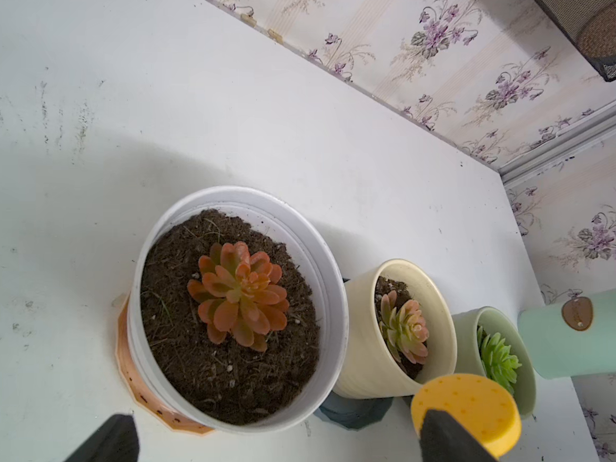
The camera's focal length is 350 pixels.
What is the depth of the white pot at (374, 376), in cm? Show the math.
Actual size ≈ 10.9 cm
Edge pixels: (392, 396), (407, 261)
Apparent size = sqrt((407 - 392)^2 + (396 - 261)^2) = 136 px
Distance from the camera = focal length * actual size / apparent size = 350 * 10.9 / 136 = 28.1 cm
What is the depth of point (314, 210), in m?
0.428
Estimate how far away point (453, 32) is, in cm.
57.8
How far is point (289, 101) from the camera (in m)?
0.485
